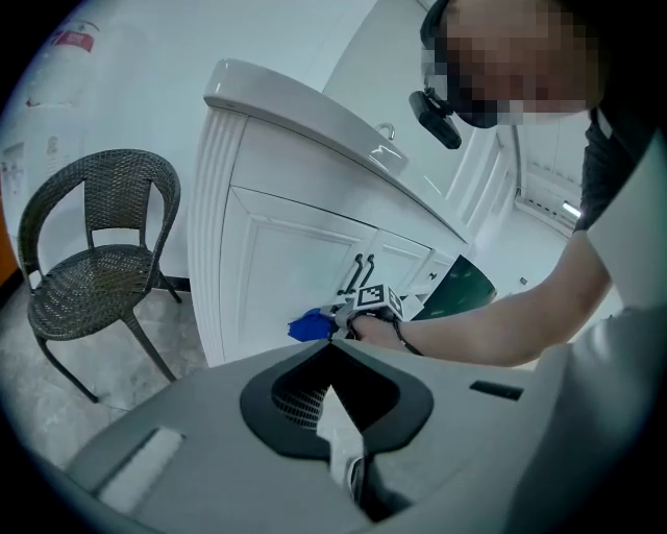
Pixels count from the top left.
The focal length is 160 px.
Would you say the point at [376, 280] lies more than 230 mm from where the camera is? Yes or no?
Yes

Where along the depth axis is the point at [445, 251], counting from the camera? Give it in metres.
About 0.576 m

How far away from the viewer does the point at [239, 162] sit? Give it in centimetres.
About 16.5 cm

